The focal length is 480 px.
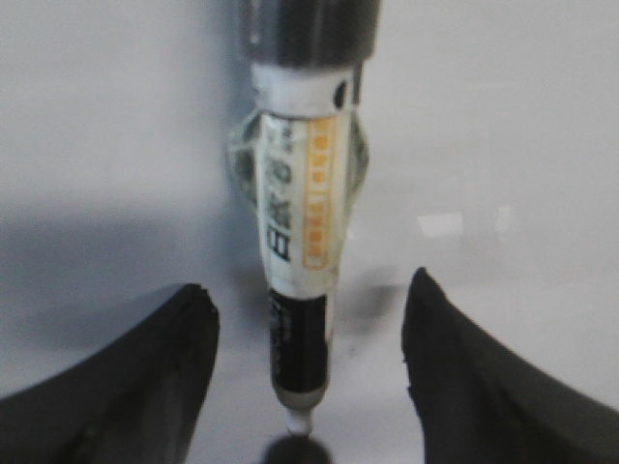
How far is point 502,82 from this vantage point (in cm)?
11.0

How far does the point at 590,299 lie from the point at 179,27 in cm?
13.9

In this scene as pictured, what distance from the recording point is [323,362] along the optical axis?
105 mm

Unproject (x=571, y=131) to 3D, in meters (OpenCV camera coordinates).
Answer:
(0.063, -0.019, 0.116)

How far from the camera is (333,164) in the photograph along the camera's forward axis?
0.264 ft

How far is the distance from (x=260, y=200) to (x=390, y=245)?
51mm

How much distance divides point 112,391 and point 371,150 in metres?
0.074

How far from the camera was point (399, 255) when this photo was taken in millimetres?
130

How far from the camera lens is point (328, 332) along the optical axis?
10.1 cm

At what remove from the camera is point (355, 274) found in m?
0.132

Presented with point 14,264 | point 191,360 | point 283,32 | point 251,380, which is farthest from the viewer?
point 251,380

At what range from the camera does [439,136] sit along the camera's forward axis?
11.3 centimetres

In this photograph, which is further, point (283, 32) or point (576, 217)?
point (576, 217)

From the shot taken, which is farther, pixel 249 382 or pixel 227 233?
pixel 249 382

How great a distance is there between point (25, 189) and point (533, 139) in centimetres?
11.9

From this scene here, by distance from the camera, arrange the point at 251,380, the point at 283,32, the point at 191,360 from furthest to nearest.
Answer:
the point at 251,380, the point at 191,360, the point at 283,32

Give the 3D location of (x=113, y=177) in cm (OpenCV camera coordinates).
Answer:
(-4.5, -0.8, 11.0)

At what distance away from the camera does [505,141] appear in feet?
0.378

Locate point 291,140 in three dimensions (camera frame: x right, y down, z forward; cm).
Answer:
(-0.3, -1.2, 7.8)

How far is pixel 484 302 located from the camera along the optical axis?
5.67 inches

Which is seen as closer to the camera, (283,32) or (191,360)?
(283,32)

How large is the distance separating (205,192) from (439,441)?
0.239ft

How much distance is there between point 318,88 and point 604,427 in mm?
59
